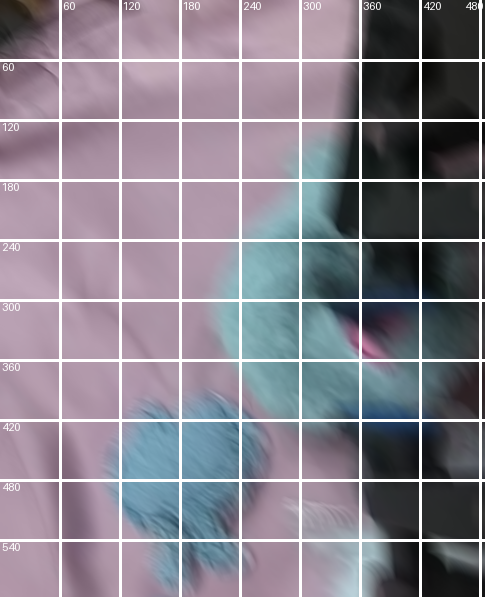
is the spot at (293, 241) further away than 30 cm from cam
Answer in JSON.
{"answer": false}
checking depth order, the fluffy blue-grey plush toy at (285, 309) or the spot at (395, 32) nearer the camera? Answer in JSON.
{"answer": "spot at (395, 32)"}
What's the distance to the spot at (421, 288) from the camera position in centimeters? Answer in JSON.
{"answer_cm": 10.2}
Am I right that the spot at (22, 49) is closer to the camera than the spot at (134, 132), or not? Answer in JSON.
{"answer": false}
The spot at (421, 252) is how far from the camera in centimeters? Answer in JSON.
{"answer_cm": 10.2}
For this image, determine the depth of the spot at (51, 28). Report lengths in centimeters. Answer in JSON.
{"answer_cm": 53.1}
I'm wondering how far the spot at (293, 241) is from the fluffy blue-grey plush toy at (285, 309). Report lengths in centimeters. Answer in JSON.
{"answer_cm": 1.9}
